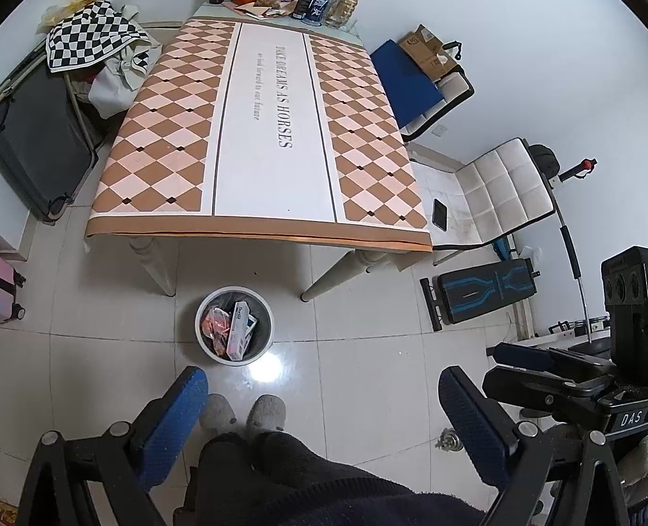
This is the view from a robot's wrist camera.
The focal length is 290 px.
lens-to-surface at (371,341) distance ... 1254 mm
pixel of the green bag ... green bag not visible
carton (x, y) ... (237,330)
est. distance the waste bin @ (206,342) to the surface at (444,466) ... 1396 mm
